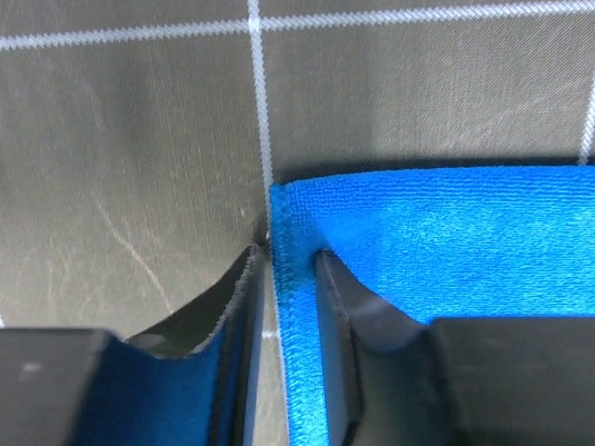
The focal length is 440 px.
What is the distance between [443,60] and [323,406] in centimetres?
13.1

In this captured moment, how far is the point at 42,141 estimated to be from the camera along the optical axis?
13.6cm

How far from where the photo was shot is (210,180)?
143 mm

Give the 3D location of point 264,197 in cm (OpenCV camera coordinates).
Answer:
(-1.1, -0.9, 14.5)

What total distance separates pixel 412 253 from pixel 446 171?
1.18 inches

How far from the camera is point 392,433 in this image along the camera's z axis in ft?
0.191

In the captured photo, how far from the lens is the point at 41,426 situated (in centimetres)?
3.0

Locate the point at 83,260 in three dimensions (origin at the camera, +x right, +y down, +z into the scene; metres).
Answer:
(-0.075, 0.013, 0.153)

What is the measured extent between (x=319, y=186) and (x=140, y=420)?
103 mm

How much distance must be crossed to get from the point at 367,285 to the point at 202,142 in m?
0.074

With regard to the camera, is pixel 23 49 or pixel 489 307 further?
pixel 489 307

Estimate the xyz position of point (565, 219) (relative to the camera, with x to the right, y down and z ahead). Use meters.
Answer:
(0.090, -0.001, 0.145)

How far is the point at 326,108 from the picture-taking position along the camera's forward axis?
134 mm

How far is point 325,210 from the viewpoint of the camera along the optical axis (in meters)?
0.144

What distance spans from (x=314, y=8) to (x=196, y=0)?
3.4 cm

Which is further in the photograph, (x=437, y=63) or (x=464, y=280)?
(x=464, y=280)

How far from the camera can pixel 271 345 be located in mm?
169

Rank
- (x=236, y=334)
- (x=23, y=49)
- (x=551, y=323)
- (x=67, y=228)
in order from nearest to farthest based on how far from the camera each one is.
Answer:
(x=551, y=323) → (x=236, y=334) → (x=23, y=49) → (x=67, y=228)

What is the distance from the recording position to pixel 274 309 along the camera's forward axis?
0.534 ft

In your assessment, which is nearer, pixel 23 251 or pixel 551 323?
pixel 551 323

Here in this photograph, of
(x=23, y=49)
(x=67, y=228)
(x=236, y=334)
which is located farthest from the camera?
(x=67, y=228)

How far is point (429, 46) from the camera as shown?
0.127 meters
